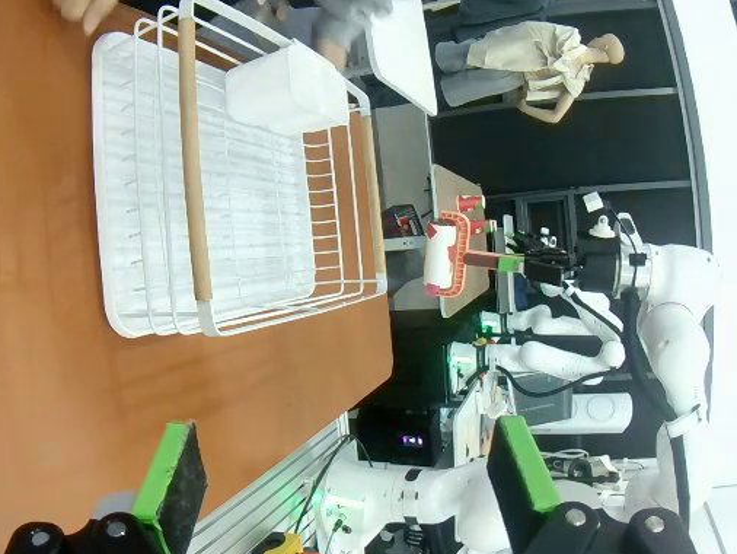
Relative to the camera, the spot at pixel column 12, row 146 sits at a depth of 0.35 m.
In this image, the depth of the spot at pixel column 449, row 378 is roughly 2.06 m.
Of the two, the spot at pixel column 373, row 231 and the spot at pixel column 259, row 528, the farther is the spot at pixel column 373, row 231.
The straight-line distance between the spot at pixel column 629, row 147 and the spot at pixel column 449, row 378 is 2.48 m.
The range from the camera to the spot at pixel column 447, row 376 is 2.06 m.
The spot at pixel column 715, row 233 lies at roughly 3.12 m from the camera.
